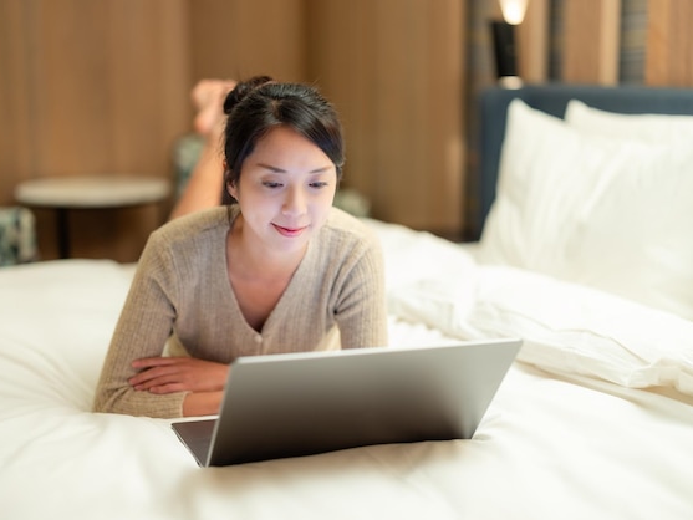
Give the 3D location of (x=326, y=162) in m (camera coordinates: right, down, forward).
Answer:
(-0.03, -0.15, 1.48)

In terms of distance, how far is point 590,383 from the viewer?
1604 millimetres

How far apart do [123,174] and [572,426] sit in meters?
3.43

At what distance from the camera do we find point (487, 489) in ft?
4.03

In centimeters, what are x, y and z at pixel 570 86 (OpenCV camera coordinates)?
(68, -53, 285)

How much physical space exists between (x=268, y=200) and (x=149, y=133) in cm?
322

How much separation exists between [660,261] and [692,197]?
15 cm

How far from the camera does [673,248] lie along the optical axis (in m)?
2.00

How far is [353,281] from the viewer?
1685 millimetres

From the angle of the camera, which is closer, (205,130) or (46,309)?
(46,309)

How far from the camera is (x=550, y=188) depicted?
2447mm

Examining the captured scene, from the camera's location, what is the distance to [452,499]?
1203 millimetres

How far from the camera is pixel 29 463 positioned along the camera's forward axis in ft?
4.14

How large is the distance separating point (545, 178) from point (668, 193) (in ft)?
1.54

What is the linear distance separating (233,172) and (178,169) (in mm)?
2966

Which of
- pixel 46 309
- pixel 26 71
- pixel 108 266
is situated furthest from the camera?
pixel 26 71

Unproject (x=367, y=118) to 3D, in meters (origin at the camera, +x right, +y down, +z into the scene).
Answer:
(0.10, -0.68, 4.50)

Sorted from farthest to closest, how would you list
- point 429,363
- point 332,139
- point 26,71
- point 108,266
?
1. point 26,71
2. point 108,266
3. point 332,139
4. point 429,363

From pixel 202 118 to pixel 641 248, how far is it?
4.32 ft

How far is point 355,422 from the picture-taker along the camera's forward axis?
1305mm

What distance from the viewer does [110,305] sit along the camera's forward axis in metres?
2.29

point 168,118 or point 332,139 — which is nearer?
point 332,139

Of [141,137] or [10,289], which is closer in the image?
[10,289]
